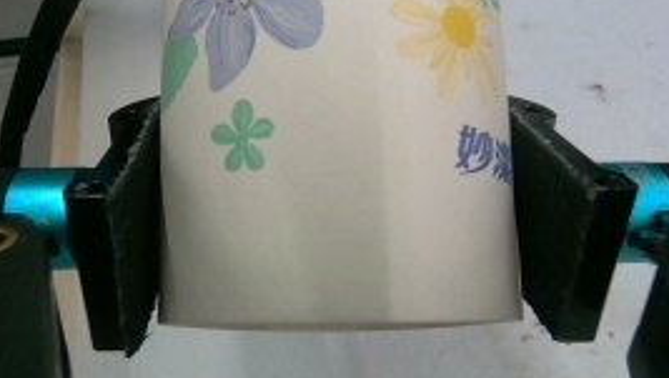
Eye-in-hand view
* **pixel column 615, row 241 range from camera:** 7.6 cm
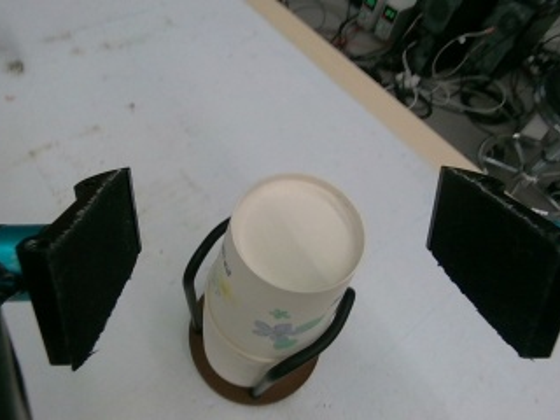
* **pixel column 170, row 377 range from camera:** 28.6 cm
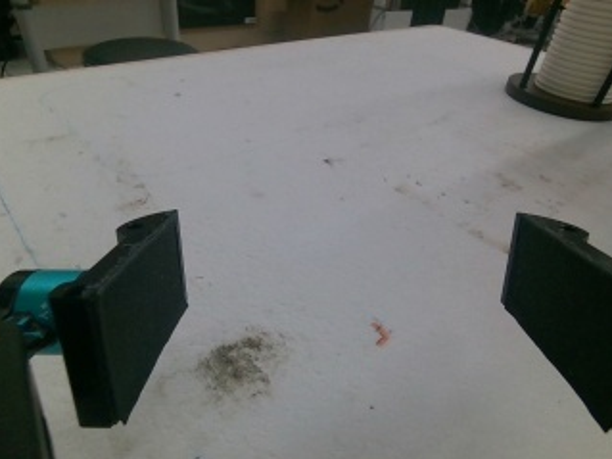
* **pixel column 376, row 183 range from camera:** 25.3 cm
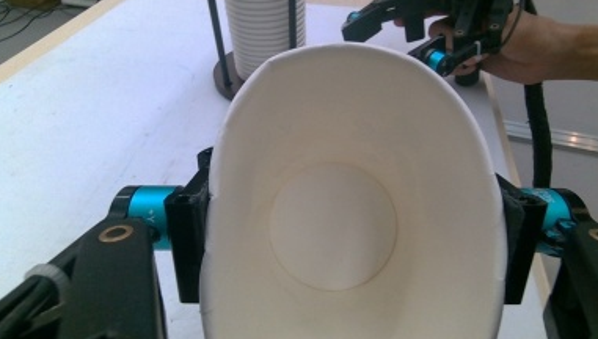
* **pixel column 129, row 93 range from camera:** 34.8 cm
